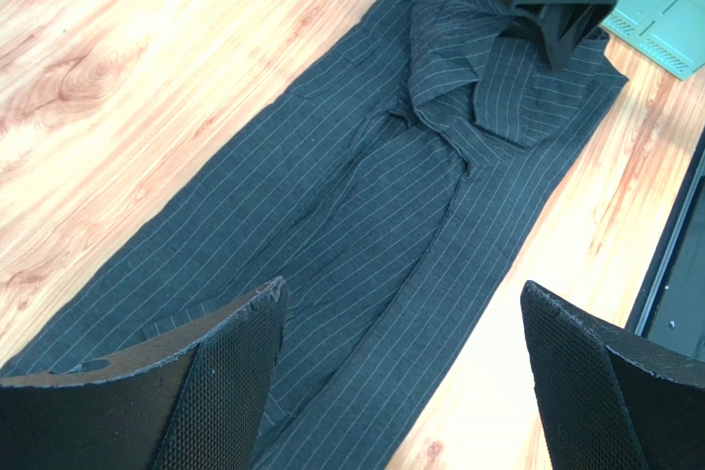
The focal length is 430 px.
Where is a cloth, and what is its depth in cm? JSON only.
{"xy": [369, 196], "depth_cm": 38.8}
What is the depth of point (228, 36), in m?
0.411
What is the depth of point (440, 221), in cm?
39.8
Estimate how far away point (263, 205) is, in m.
0.367
